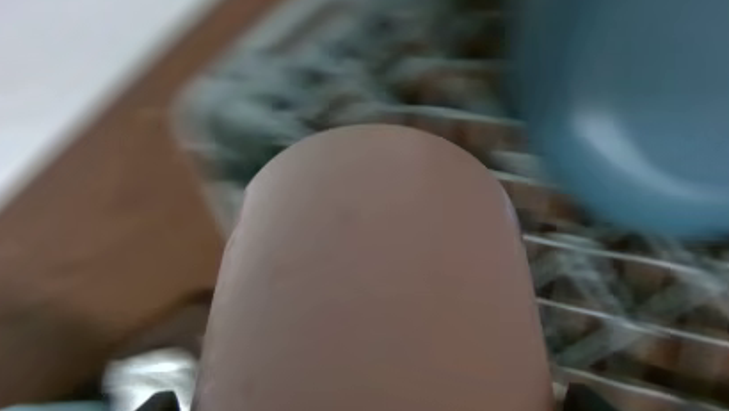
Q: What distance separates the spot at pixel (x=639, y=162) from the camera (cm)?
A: 27.1
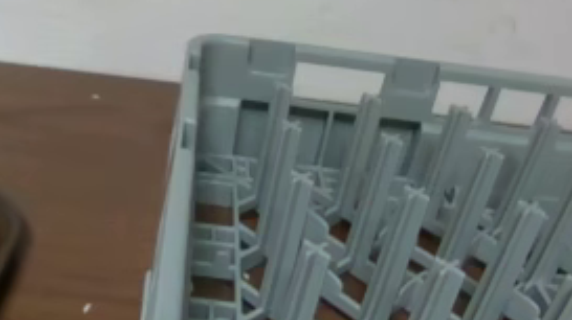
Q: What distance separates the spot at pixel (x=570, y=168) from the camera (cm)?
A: 45.4
